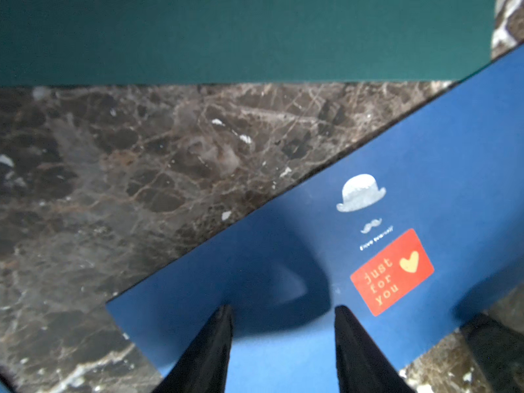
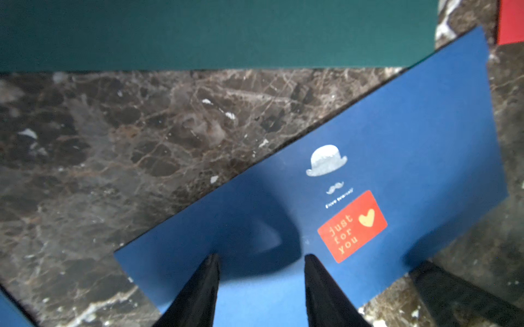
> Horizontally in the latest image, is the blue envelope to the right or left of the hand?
Right
